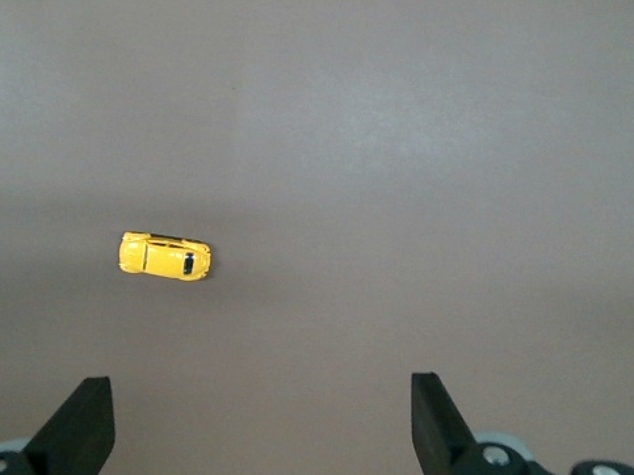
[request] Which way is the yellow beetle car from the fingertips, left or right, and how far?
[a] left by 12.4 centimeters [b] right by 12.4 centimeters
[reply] a
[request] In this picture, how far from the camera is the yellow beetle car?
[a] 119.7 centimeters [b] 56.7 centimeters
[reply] b
